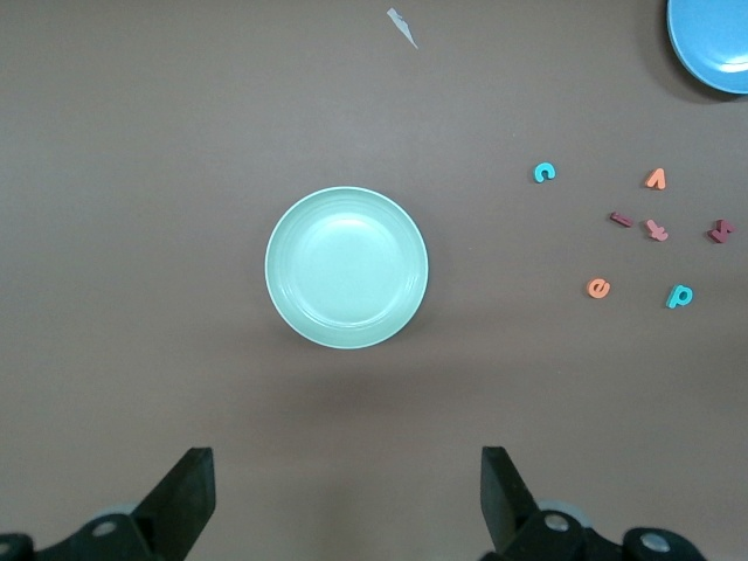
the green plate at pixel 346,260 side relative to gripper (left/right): Left.
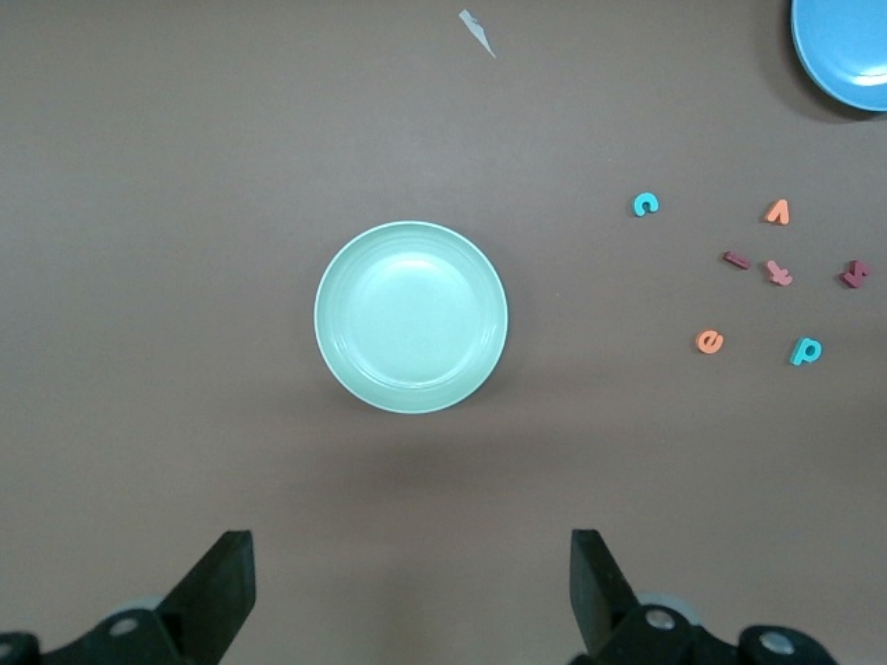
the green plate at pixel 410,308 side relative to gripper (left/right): Left.
